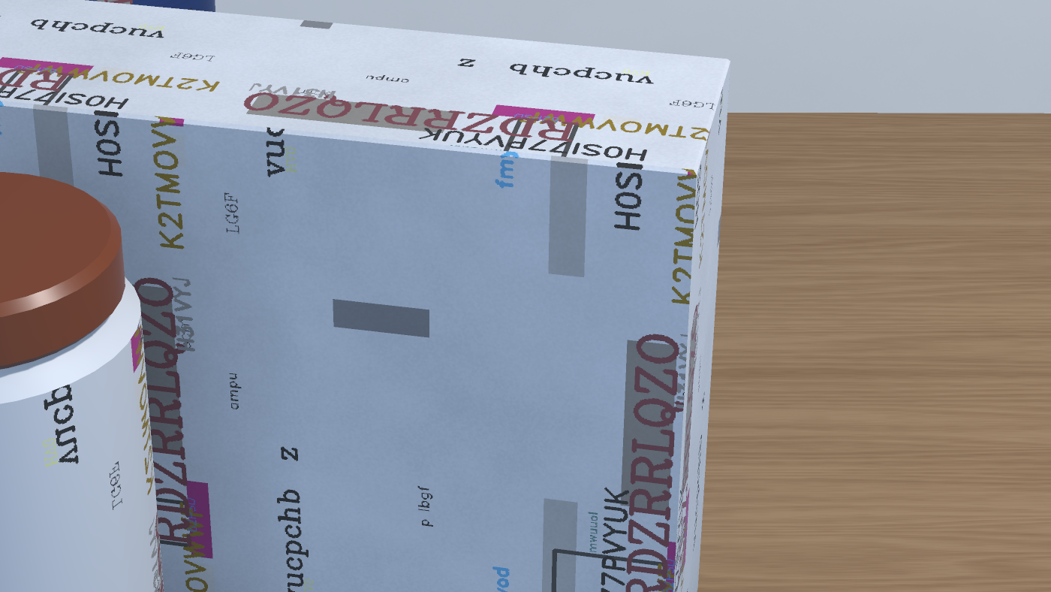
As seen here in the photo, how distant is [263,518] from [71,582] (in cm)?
7.9

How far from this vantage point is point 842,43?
3.332 feet

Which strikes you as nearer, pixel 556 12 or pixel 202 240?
pixel 202 240

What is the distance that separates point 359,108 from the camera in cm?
51.2

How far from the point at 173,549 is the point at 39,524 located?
9.5cm

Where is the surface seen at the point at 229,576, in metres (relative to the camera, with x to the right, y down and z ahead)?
(-0.073, 0.069, 0.566)

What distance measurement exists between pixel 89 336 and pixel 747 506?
9.51 inches

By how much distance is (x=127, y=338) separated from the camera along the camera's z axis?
1.566 ft

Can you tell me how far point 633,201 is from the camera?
493mm

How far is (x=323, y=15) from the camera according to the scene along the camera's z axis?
3.293 feet

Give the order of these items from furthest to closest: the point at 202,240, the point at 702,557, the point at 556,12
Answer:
the point at 556,12 > the point at 702,557 > the point at 202,240

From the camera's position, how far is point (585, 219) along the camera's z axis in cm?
49.8

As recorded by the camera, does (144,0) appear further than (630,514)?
Yes

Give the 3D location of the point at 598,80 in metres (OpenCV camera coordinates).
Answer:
(0.017, -0.049, 0.526)

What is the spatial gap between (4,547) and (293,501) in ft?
0.309

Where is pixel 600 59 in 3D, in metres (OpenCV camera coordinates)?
(0.017, -0.055, 0.537)

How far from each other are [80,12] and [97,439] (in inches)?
5.14

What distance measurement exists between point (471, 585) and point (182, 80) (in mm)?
139

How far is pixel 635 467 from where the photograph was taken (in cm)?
52.7

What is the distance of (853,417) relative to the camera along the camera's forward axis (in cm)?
69.2

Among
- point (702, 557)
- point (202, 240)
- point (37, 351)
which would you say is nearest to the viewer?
point (37, 351)

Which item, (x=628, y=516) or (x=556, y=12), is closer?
(x=628, y=516)

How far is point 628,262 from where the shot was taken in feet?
1.643
